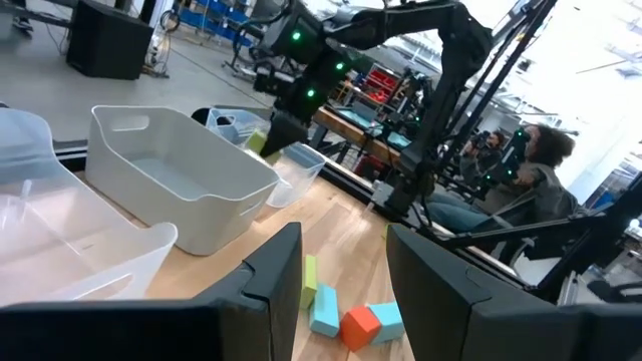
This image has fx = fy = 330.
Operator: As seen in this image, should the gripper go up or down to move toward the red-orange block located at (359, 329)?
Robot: down
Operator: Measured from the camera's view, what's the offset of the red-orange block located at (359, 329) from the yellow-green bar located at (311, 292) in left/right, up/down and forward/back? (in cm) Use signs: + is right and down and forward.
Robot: (5.0, 3.2, -1.8)
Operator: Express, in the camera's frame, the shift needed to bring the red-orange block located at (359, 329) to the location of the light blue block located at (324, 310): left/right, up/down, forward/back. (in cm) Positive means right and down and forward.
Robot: (-3.6, -1.4, 1.5)
